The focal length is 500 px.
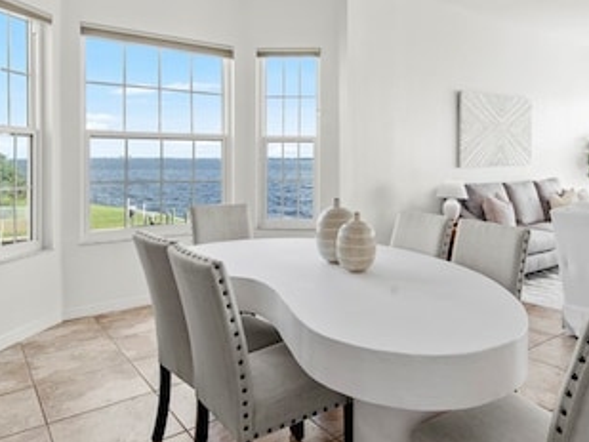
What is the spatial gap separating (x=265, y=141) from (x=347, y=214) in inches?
100

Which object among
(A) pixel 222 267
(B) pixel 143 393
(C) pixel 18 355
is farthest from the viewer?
(C) pixel 18 355

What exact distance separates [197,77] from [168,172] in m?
0.88

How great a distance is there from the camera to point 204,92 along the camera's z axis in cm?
456

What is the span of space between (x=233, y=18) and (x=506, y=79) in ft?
11.1

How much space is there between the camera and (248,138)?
4.69 m

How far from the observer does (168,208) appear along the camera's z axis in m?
4.53

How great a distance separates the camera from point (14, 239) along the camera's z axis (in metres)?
3.84

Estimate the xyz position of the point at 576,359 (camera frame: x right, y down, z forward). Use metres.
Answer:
(0.60, 0.29, 1.03)

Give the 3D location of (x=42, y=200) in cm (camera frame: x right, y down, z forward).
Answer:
(-180, -17, 395)

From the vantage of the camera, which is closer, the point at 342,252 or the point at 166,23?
the point at 342,252

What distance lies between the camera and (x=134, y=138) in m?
4.32

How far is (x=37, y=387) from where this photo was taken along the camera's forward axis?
3027 millimetres

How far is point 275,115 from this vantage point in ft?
15.5

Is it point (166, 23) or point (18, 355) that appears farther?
point (166, 23)

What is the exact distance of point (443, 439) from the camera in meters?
1.42

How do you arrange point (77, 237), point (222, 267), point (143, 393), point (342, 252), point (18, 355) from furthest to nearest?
1. point (77, 237)
2. point (18, 355)
3. point (143, 393)
4. point (342, 252)
5. point (222, 267)

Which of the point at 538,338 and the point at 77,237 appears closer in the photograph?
the point at 538,338

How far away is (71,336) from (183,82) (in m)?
2.18

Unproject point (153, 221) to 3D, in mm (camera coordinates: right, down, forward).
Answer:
(-1161, -15, 4481)

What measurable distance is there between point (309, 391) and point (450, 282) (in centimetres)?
66

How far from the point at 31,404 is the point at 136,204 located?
6.19 feet

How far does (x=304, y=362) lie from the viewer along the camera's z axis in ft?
5.06
